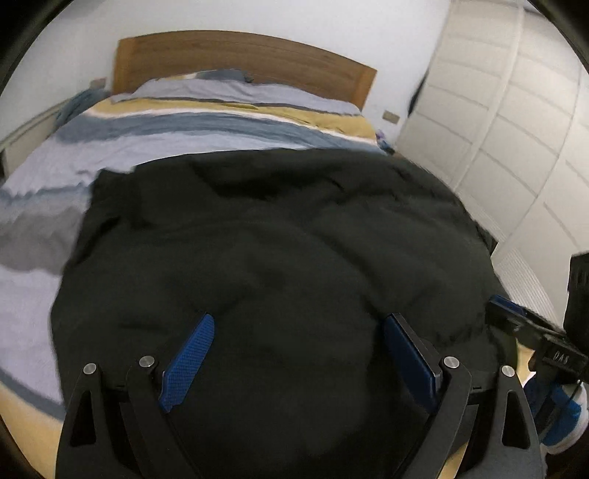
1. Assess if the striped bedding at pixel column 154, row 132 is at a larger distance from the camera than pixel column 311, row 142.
nope
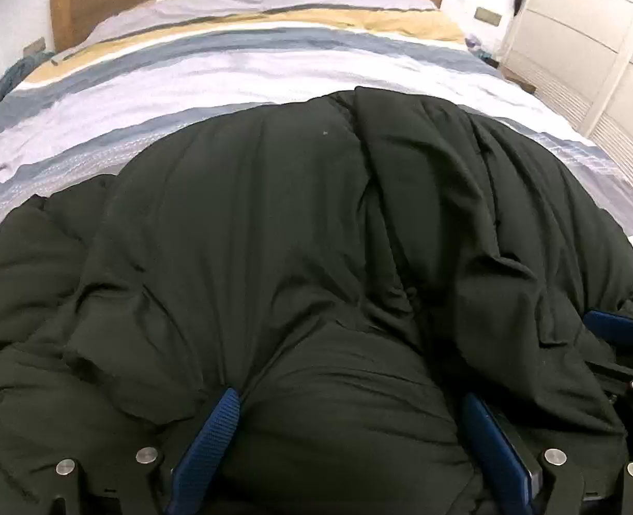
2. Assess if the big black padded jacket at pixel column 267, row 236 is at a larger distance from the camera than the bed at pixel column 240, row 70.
nope
